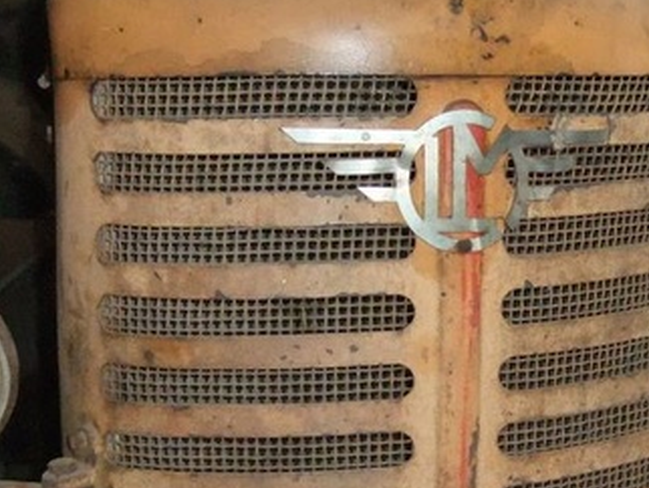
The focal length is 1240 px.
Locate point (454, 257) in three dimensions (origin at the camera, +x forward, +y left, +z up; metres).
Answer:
(1.54, -0.16, -0.02)

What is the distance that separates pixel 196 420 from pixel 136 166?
1.07ft

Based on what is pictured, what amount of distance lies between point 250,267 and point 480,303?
0.29 metres

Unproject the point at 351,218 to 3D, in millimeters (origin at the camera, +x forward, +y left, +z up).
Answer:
(1541, -34, 31)

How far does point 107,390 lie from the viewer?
165 centimetres

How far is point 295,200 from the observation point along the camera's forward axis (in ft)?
5.06

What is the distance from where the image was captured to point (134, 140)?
5.24 ft

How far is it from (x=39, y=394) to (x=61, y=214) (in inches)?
48.7

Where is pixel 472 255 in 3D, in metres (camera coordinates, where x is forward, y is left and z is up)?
(1.54, -0.18, -0.01)

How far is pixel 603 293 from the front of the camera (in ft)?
5.40

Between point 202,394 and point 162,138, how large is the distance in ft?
1.06

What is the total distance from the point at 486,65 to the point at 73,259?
1.93ft

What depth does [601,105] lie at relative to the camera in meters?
1.61

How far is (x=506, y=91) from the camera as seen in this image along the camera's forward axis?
1.55m

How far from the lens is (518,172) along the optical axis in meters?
1.54

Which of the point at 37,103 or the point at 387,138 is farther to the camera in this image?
the point at 37,103

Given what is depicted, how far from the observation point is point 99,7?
1613 mm

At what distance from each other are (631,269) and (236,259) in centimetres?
53

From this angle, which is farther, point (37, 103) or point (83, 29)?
point (37, 103)

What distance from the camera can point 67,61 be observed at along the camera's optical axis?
64.9 inches

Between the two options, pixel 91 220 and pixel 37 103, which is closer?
pixel 91 220
